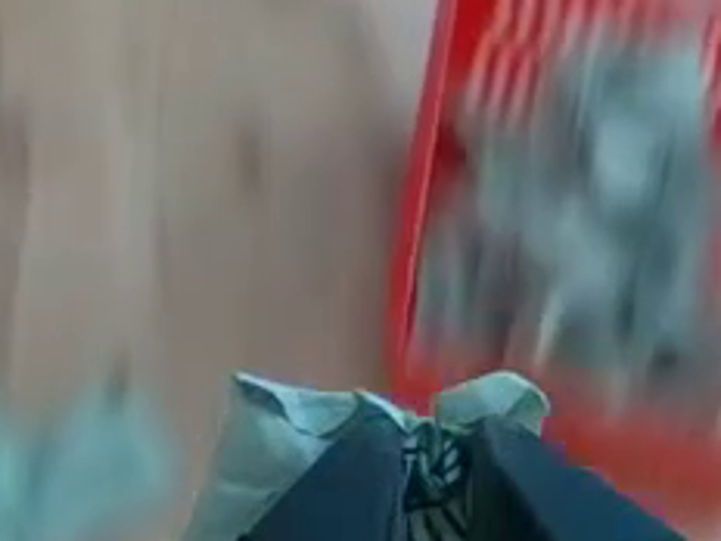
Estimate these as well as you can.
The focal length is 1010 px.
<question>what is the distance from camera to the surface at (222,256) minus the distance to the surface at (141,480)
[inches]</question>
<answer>1.8 inches</answer>
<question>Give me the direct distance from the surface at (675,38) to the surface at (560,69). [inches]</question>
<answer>1.4 inches</answer>
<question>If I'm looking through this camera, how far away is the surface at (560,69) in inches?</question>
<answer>11.6 inches</answer>
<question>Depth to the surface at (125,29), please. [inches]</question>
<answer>12.2 inches</answer>
